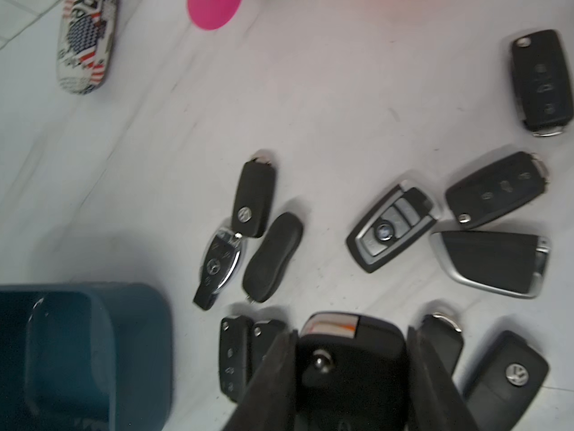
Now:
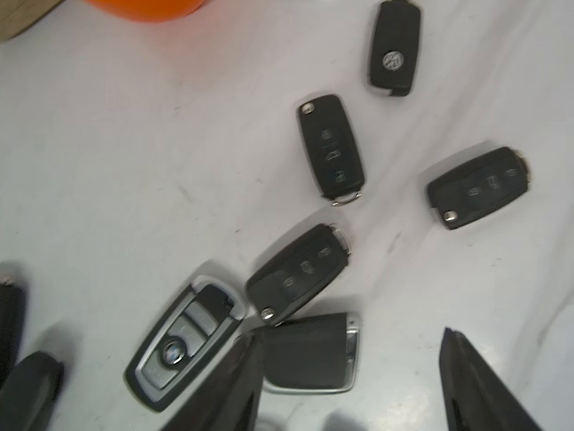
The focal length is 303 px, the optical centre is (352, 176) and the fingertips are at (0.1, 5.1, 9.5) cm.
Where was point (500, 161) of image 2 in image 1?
out of view
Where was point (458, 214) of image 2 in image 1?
out of view
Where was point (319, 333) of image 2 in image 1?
[510, 245]
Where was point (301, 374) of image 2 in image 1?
[489, 273]
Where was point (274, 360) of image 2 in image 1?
[463, 257]
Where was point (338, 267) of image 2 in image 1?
[535, 192]
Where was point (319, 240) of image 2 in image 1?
[520, 165]
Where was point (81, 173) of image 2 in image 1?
[315, 91]
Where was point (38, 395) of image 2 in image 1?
[290, 240]
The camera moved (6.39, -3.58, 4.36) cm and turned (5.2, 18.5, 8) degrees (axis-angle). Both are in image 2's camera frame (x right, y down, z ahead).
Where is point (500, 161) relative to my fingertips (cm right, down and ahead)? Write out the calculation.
Match in image 1: out of view, so can't triangulate
Depth by eye ~ 19.5 cm
Right of the camera = (x - centre x) * depth / focal length = (500 - 352) * 19.5 / 303 = 9.5 cm
Down from the camera = (y - centre y) * depth / focal length = (161 - 176) * 19.5 / 303 = -1.0 cm
From the fingertips = (right, down, depth) - fingertips = (9.5, -1.0, 19.5) - (0.1, 5.1, 9.5) = (9.4, -6.1, 10.0) cm
Between the fingers? no
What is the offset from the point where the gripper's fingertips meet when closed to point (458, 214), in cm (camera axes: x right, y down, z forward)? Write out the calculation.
Match in image 1: out of view, so can't triangulate
Depth by eye ~ 19.2 cm
Right of the camera ~ 6.7 cm
Down from the camera ~ 2.2 cm
From the fingertips = (right, down, depth) - fingertips = (6.7, 2.2, 19.2) - (0.1, 5.1, 9.5) = (6.6, -2.9, 9.7) cm
Between the fingers? no
